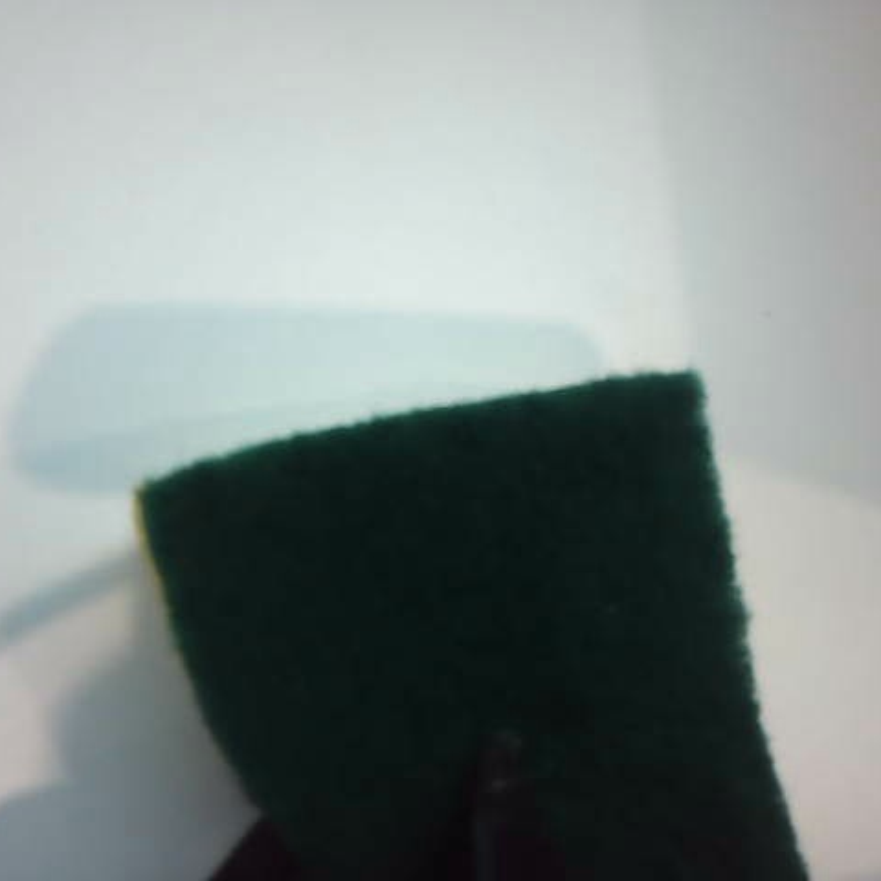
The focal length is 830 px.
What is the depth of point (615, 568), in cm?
10.0
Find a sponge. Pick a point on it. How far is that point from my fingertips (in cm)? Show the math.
Where the fingertips would meet: pixel (411, 776), depth ~ 9.5 cm
Sponge: pixel (410, 586), depth ~ 9.0 cm
Forward = object depth - fingertip depth = 9.0 - 9.5 = -0.5 cm
Right of the fingertips ~ 0.0 cm
Down from the fingertips ~ -2.2 cm
Distance = sqrt(forward**2 + right**2 + down**2) = sqrt((-0.5)**2 + 0.0**2 + (-2.2)**2) = 2.3 cm
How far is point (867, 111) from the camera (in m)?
0.165
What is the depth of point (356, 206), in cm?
12.4
